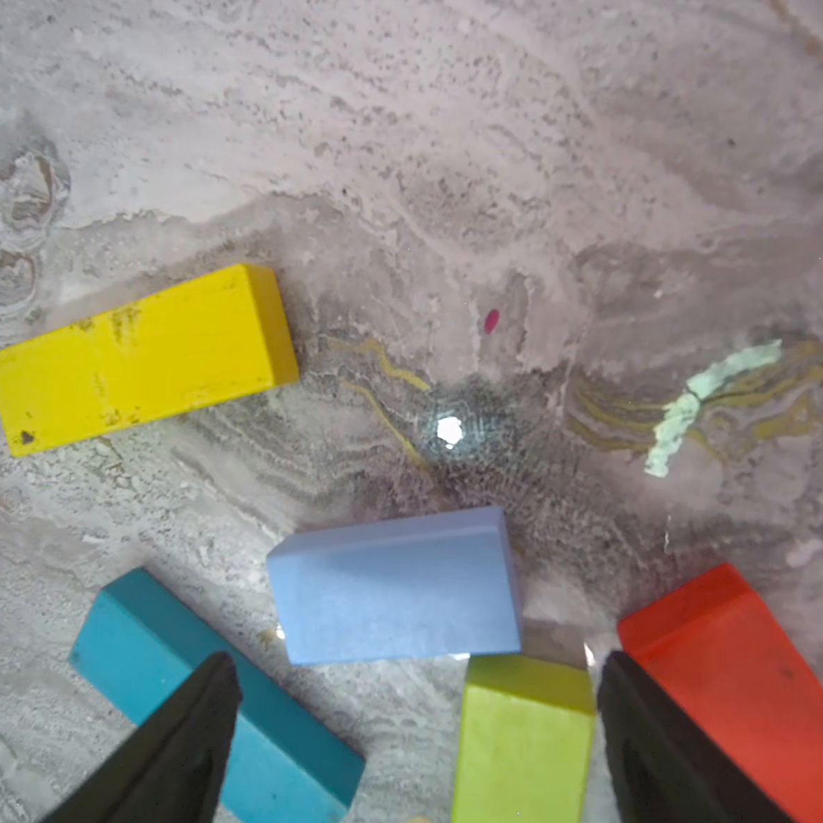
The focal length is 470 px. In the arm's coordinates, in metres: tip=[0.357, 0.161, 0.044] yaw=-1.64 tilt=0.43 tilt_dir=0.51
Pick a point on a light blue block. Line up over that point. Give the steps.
Light blue block: pixel (400, 588)
Going straight down, the gripper lands at: (433, 631)
Error right in the image ≈ -0.008 m
Error up in the image ≈ 0.010 m
Image right, in the arm's axes = (cos(yaw), sin(yaw)) = (cos(-1.64), sin(-1.64)) = (-0.069, -0.998)
Image up, in the arm's axes = (-sin(yaw), cos(yaw)) = (0.998, -0.069)
Move = error right × image right + error up × image up = -0.008 × (-0.069, -0.998) + 0.010 × (0.998, -0.069) = (0.011, 0.007) m
Target = tip + move = (0.357, 0.161) + (0.011, 0.007) = (0.368, 0.168) m
Length of the move = √(0.011² + 0.007²) = 0.013 m
Lined up before the move (within 0.02 m)? 0.013 < 0.02, so yes
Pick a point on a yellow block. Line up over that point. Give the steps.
Yellow block: pixel (190, 348)
Going straight down, the gripper lands at: (433, 631)
Error right in the image ≈ -0.061 m
Error up in the image ≈ 0.063 m
Image right, in the arm's axes = (cos(yaw), sin(yaw)) = (cos(-1.64), sin(-1.64)) = (-0.069, -0.998)
Image up, in the arm's axes = (-sin(yaw), cos(yaw)) = (0.998, -0.069)
Move = error right × image right + error up × image up = -0.061 × (-0.069, -0.998) + 0.063 × (0.998, -0.069) = (0.067, 0.057) m
Target = tip + move = (0.357, 0.161) + (0.067, 0.057) = (0.424, 0.218) m
Length of the move = √(0.067² + 0.057²) = 0.088 m
Lined up before the move (within 0.02 m)? 0.088 ≥ 0.02, so no
